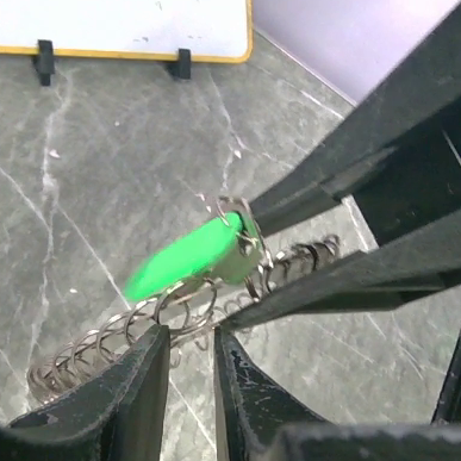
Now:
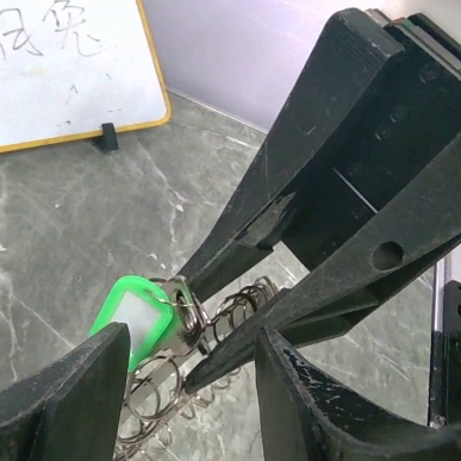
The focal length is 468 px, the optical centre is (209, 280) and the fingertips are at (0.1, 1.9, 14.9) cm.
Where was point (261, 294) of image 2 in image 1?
[326, 251]
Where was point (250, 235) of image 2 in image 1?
[333, 182]
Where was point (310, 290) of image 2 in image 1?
[389, 259]
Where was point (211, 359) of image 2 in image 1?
[261, 304]
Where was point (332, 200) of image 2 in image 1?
[428, 167]
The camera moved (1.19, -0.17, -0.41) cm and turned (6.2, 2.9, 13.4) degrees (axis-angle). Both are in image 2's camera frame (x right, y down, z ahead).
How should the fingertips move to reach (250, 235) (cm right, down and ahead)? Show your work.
In image 1: (333, 182)
Lens distortion: small
Corrected for the turn = (333, 182) rotated by (-6.2, -2.9, -13.4) degrees = (287, 212)
Parallax in x = 287 − 250 = 37 px
Pixels from centre = 287 − 209 = 78 px
Depth = (focal length × move right − pixels from centre × move ahead) ÷ parallax = (468 × 1.19 − 78 × (-0.41)) ÷ 37 = (556.92 − (-31.98)) ÷ 37 = 588.9 ÷ 37 = 15.9 cm
Right of the camera = (x − centre x) × depth ÷ focal length = (250 − 209) × 15.9 ÷ 468 = 1.4 cm
Down from the camera = (y − centre y) × depth ÷ focal length = (235 − 280) × 15.9 ÷ 468 = -1.5 cm
Offset = (right, down, depth) − fingertips = (1.4, -1.5, 15.9) − (0.1, 1.9, 14.9) = (1.3, -3.4, 1.0) cm
Would closing now pinch that exact spot? no
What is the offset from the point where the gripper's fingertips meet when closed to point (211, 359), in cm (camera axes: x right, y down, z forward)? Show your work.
In image 1: (261, 304)
Lens distortion: small
Corrected for the turn = (261, 304) rotated by (-6.2, -2.9, -13.4) degrees = (248, 344)
Parallax in x = 248 − 211 = 37 px
Pixels from centre = 248 − 209 = 39 px
Depth = (focal length × move right − pixels from centre × move ahead) ÷ parallax = (468 × 1.19 − 39 × (-0.41)) ÷ 37 = (556.92 − (-15.99)) ÷ 37 = 572.91 ÷ 37 = 15.5 cm
Right of the camera = (x − centre x) × depth ÷ focal length = (211 − 209) × 15.5 ÷ 468 = 0.1 cm
Down from the camera = (y − centre y) × depth ÷ focal length = (359 − 280) × 15.5 ÷ 468 = 2.6 cm
Offset = (right, down, depth) − fingertips = (0.1, 2.6, 15.5) − (0.1, 1.9, 14.9) = (0.0, 0.7, 0.6) cm
Would closing now pinch that exact spot? yes
